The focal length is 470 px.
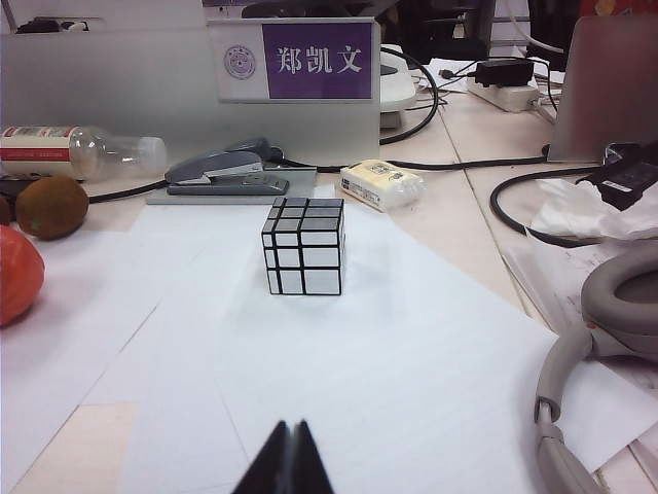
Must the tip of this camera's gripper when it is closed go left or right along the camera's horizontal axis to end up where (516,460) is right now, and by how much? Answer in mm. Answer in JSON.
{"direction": "right", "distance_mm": 102}

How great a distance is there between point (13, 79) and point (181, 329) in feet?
1.479

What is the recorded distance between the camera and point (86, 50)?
545mm

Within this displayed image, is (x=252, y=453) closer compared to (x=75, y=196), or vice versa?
(x=252, y=453)

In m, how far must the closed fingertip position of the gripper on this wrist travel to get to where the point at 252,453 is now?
0.175

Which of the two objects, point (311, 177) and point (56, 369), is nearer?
point (56, 369)

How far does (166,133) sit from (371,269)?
0.350 meters

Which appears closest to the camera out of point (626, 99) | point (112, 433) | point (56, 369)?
point (112, 433)

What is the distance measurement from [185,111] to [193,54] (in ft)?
0.227

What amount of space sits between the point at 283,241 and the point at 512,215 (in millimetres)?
252

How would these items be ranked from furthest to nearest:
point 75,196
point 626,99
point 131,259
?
point 626,99, point 75,196, point 131,259

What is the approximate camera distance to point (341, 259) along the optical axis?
35.0cm

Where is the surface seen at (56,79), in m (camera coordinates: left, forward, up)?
(0.337, 0.567, 0.200)

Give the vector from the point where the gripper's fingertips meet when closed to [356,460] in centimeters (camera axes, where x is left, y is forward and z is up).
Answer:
(-2.0, 14.8, -7.5)

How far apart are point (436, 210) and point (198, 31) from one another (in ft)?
1.071

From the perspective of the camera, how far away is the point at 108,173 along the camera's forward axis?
1.876ft

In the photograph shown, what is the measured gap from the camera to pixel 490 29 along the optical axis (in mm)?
3228

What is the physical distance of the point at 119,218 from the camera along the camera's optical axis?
1.613 feet

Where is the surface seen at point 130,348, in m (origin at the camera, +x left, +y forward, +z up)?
(0.141, 0.324, -0.071)

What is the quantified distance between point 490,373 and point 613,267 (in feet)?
0.359

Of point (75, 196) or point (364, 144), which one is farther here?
point (364, 144)

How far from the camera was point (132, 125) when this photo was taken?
0.587 meters

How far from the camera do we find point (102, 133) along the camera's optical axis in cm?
56.4

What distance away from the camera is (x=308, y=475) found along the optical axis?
0.260 ft

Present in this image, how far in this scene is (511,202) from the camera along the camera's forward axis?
49.3 centimetres

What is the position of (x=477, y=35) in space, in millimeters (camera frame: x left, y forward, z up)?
(-999, 3294, 1470)

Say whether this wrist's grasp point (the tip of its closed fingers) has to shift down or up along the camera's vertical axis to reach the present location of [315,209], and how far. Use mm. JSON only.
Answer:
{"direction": "up", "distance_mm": 65}
